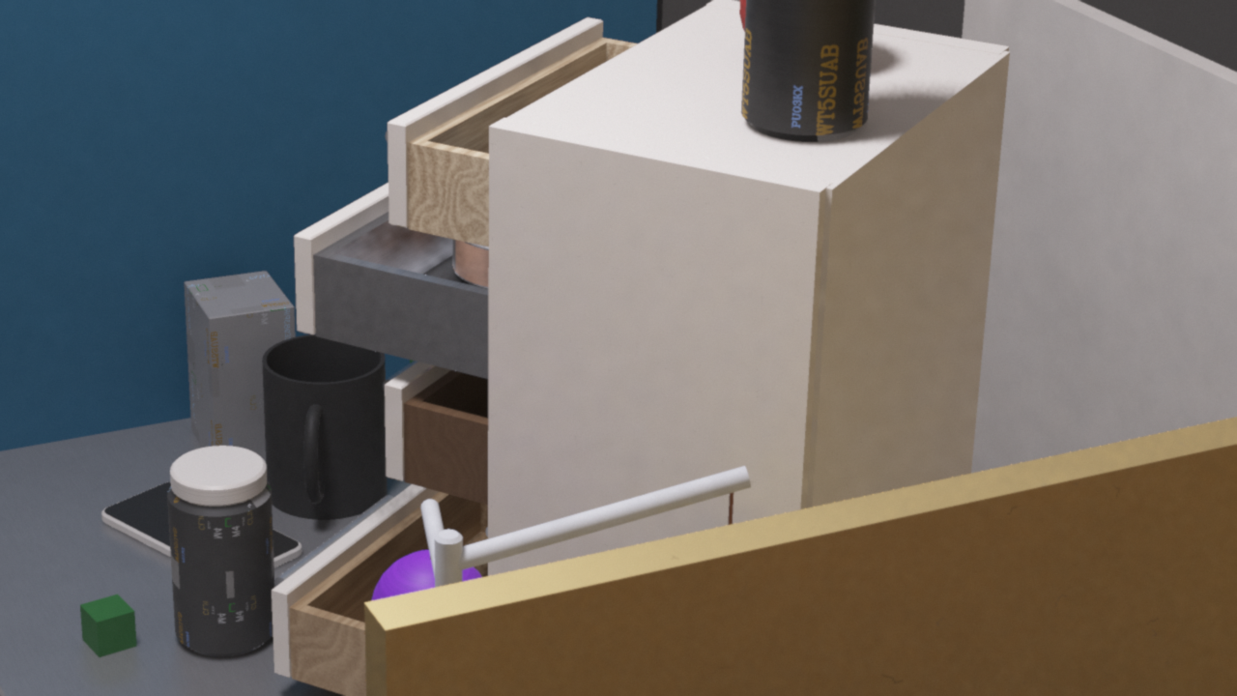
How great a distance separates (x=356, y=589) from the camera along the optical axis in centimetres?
167.0

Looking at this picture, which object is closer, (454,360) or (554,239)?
(554,239)

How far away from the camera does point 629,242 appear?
1357mm

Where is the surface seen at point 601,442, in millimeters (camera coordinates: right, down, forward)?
(-10, 53, 1414)

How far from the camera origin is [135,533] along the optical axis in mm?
1830

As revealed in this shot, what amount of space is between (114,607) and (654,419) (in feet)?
1.602

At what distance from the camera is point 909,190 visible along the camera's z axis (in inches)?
55.47

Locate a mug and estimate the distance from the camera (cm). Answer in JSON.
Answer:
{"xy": [324, 427], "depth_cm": 183.8}

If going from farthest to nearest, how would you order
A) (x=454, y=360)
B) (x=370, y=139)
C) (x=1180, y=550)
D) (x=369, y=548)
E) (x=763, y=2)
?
1. (x=370, y=139)
2. (x=369, y=548)
3. (x=454, y=360)
4. (x=763, y=2)
5. (x=1180, y=550)

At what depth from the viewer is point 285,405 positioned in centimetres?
183.8

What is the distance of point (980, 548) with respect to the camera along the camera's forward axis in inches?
37.24

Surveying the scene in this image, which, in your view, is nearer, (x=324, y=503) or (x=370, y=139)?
(x=324, y=503)

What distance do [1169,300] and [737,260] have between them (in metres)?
0.796

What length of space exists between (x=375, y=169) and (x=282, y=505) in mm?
299

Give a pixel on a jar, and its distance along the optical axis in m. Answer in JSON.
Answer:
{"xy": [221, 550], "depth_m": 1.649}

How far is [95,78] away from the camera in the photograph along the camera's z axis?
73.90 inches

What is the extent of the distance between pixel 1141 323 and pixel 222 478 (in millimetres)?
818

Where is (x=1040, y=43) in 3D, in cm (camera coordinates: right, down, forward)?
(36.0, -25.9, 213.3)

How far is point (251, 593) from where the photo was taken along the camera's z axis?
1.671 m
